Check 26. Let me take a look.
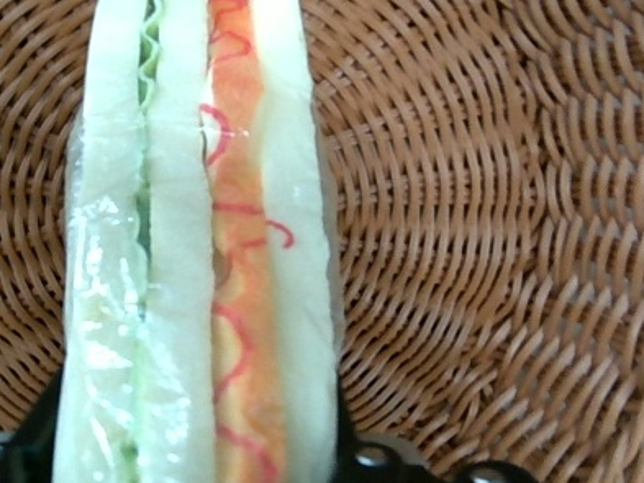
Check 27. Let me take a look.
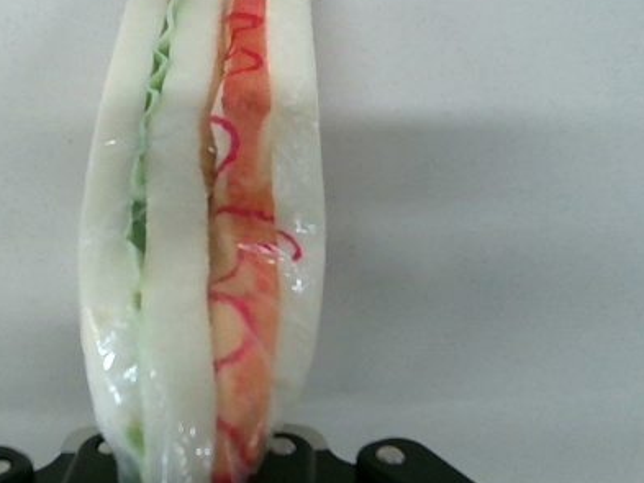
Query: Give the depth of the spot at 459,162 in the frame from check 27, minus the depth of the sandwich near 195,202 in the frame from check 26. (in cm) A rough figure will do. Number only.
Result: 11
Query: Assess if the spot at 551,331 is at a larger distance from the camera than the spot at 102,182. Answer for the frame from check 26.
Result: yes
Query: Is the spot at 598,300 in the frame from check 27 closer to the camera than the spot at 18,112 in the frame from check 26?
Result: no
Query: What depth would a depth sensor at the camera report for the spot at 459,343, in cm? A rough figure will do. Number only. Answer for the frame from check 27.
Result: 26
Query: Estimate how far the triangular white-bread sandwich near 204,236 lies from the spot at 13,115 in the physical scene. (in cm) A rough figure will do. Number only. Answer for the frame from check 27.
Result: 12
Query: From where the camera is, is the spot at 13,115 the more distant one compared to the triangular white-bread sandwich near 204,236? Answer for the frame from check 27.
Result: yes
